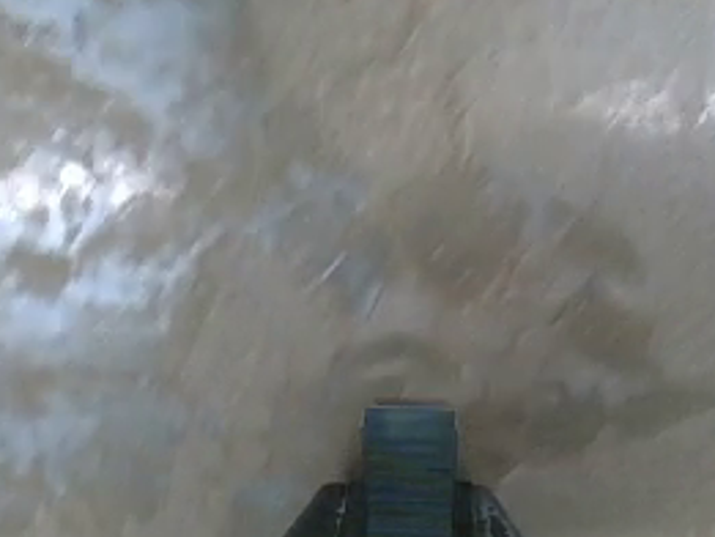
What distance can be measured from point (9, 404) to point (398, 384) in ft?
0.17

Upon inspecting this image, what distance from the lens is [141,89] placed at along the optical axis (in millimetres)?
130

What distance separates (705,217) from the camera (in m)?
0.14

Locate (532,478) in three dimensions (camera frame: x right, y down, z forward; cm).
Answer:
(2.5, 3.0, 15.0)

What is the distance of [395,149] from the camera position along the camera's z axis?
13.2 centimetres

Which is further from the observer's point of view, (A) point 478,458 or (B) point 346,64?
(A) point 478,458

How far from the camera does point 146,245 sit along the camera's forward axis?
138 millimetres

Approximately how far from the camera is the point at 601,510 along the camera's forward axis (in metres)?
0.15

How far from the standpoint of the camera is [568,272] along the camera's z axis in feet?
0.45

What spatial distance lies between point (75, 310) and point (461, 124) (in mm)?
55

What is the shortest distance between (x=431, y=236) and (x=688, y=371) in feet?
0.13

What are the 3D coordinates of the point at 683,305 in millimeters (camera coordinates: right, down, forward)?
(43, 5, 139)

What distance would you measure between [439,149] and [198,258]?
0.03 meters

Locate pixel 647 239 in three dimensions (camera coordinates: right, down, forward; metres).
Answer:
(0.037, -0.004, 0.136)

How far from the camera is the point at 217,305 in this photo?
14.1 centimetres

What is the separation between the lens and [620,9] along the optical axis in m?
0.12

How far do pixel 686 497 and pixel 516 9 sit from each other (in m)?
0.07

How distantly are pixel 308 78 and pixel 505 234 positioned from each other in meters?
0.03

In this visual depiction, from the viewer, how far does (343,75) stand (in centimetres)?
12.9
